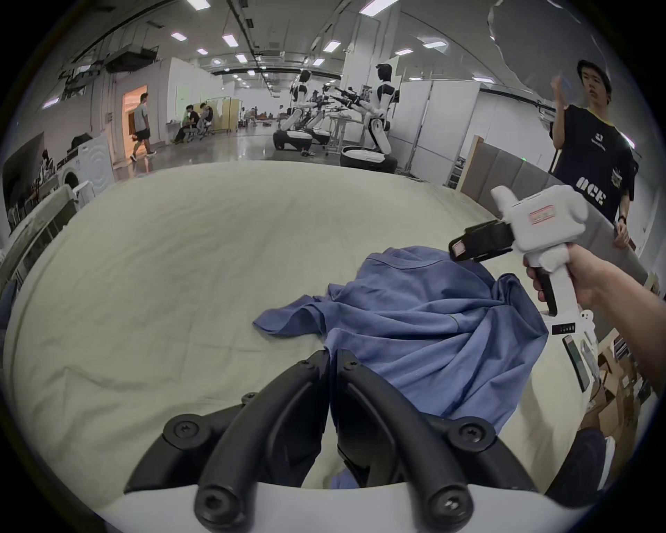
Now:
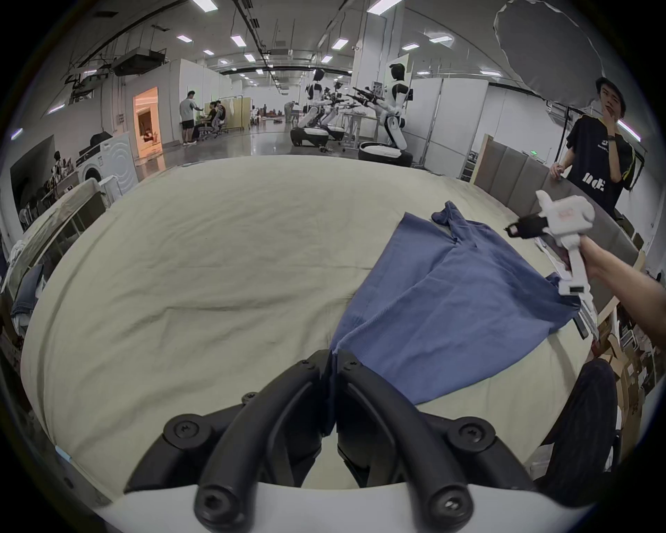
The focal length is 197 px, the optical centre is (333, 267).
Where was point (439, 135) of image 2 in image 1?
[426, 140]
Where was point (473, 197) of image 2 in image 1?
[458, 207]
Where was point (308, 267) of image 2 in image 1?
[175, 338]
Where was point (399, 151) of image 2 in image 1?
[382, 156]
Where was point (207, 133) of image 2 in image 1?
[193, 134]
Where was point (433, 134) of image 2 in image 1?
[420, 139]
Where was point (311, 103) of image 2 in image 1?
[295, 105]
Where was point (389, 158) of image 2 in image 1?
[371, 163]
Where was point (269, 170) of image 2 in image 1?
[210, 180]
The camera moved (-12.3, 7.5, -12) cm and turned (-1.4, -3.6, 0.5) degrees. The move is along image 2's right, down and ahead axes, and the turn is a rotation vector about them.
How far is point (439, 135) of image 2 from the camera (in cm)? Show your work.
In image 1: (426, 140)
Lens distortion: too large to triangulate
Estimated depth ≈ 242.5 cm
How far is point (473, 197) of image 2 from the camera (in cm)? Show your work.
In image 1: (458, 207)
Lens distortion: too large to triangulate
Estimated depth ≈ 77.3 cm
